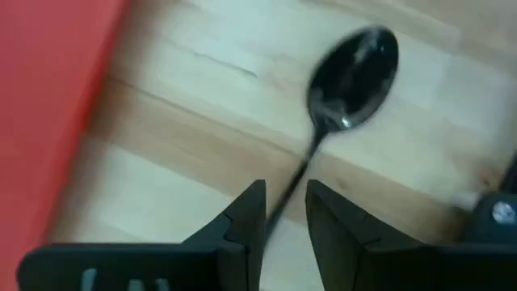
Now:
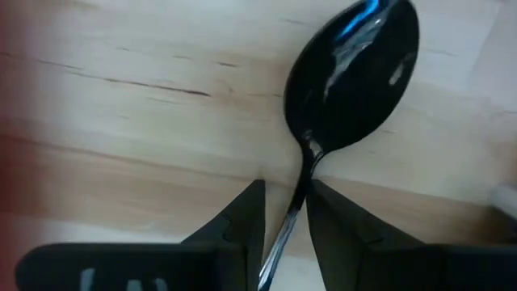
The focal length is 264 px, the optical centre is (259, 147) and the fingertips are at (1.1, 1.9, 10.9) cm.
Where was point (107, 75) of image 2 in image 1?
[194, 50]
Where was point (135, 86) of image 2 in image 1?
[210, 61]
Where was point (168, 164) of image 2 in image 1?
[216, 120]
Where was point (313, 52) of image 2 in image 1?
[328, 63]
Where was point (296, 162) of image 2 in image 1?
[308, 136]
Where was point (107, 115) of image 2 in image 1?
[184, 76]
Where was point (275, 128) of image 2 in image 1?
[298, 107]
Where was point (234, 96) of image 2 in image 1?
[274, 80]
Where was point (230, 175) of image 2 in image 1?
[258, 137]
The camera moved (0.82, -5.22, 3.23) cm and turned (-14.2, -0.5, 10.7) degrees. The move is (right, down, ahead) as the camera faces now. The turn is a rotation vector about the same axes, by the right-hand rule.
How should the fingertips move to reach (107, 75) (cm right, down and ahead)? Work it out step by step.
In image 1: (194, 50)
Lens distortion: small
Corrected for the turn = (194, 50) rotated by (14.2, 0.5, -10.7) degrees = (163, -16)
Shift in y = -16 − 75 = -91 px
Pixels from centre = -16 − 147 = -163 px
Depth = (focal length × move down − pixels from centre × move ahead) / shift = (264 × (-5.22) − (-163) × 3.23) / (-91) = (-1378.08 − (-526.49)) / (-91) = -851.59 / (-91) = 9.4 cm
Right of the camera = (x − centre x) × depth / focal length = (107 − 259) × 9.4 / 264 = -5.4 cm
Down from the camera = (y − centre y) × depth / focal length = (75 − 147) × 9.4 / 264 = -2.6 cm
From the fingertips = (right, down, depth) − fingertips = (-5.4, -2.6, 9.4) − (1.1, 1.9, 10.9) = (-6.5, -4.5, -1.5) cm
Would the fingertips close on that exact spot? no
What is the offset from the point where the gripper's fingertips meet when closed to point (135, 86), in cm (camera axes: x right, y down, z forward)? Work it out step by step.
In image 1: (210, 61)
Lens distortion: small
Corrected for the turn = (210, 61) rotated by (14.2, 0.5, -10.7) degrees = (183, -6)
Shift in y = -6 − 86 = -92 px
Pixels from centre = -6 − 147 = -153 px
Depth = (focal length × move down − pixels from centre × move ahead) / shift = (264 × (-5.22) − (-153) × 3.23) / (-92) = (-1378.08 − (-494.19)) / (-92) = -883.89 / (-92) = 9.6 cm
Right of the camera = (x − centre x) × depth / focal length = (135 − 259) × 9.6 / 264 = -4.5 cm
Down from the camera = (y − centre y) × depth / focal length = (86 − 147) × 9.6 / 264 = -2.2 cm
From the fingertips = (right, down, depth) − fingertips = (-4.5, -2.2, 9.6) − (1.1, 1.9, 10.9) = (-5.6, -4.1, -1.3) cm
Would the fingertips close on that exact spot? no
